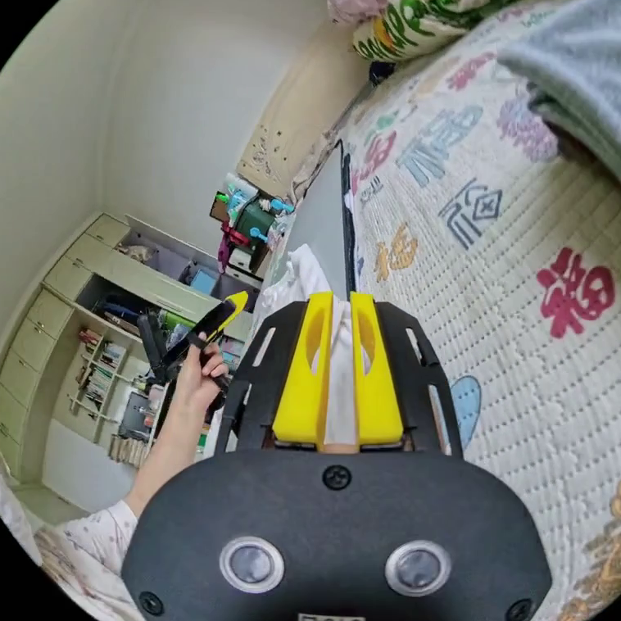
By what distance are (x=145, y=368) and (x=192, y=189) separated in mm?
3093

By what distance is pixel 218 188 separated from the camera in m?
3.16

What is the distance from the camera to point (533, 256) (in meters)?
0.15

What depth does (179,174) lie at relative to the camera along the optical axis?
9.807ft

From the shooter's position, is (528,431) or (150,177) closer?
(528,431)

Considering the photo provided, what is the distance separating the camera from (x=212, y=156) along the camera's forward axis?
9.120 ft

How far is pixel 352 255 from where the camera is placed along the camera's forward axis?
1.625ft

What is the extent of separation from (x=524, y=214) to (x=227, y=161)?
3.64 m

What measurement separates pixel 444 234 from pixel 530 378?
0.22 m

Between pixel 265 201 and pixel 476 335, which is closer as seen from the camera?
pixel 476 335

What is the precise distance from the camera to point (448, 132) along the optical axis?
1.097 ft

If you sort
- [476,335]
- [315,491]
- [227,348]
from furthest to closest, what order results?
[227,348] > [476,335] > [315,491]

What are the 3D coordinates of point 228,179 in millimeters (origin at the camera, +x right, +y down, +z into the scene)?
(-1232, -1876, 2981)

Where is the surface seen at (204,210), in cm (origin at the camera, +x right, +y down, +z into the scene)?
(-177.3, -160.4, 342.3)

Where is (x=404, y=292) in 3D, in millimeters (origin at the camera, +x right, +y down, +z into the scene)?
(134, -25, 313)

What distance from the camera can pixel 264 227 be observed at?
302.0 centimetres

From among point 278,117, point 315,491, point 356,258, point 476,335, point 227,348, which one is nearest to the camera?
point 315,491

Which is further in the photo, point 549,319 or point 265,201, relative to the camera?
point 265,201

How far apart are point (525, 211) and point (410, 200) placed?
24.2 cm

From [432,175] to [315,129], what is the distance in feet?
8.83

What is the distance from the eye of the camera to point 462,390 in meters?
0.19

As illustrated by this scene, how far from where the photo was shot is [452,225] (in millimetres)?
264

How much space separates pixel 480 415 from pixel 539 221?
0.20 meters
